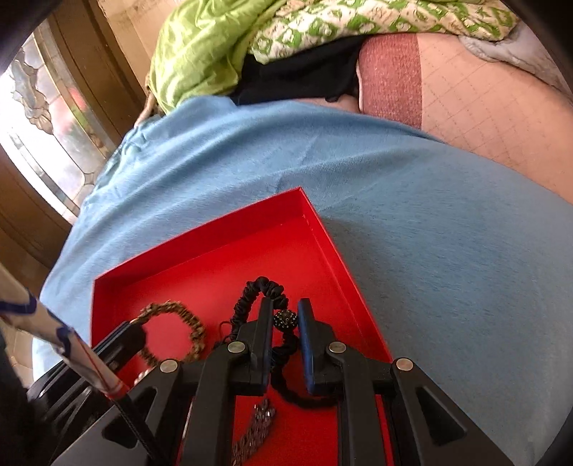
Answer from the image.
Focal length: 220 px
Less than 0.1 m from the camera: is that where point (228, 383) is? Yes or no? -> Yes.
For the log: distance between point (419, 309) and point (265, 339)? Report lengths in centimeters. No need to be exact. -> 12
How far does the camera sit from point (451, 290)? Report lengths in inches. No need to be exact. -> 5
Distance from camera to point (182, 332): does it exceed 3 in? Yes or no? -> Yes.
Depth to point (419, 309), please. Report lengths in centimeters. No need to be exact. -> 14
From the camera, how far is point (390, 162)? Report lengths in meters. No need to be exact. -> 0.22
